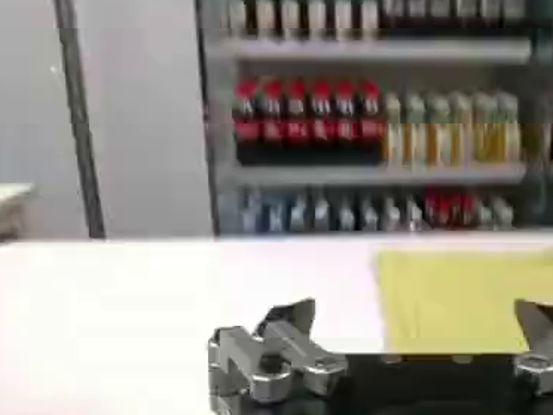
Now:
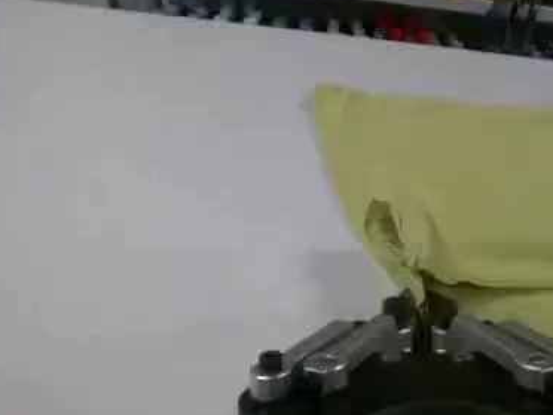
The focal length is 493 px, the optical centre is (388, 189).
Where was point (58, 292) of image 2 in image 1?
out of view
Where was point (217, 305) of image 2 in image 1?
out of view
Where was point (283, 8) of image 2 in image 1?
[347, 196]
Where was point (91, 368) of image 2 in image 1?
out of view
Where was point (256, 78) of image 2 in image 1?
[340, 286]
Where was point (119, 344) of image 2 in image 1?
out of view
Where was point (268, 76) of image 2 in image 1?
[348, 283]
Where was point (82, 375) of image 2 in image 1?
out of view
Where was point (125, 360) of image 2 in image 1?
out of view
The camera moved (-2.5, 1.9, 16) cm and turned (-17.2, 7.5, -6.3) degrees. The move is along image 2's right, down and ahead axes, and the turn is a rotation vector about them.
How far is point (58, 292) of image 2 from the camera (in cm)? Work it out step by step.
Same point in image 1: out of view, so can't triangulate
Estimated depth: about 19.5 cm
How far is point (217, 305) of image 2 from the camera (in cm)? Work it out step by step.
Same point in image 1: out of view, so can't triangulate
Estimated depth: about 20.2 cm
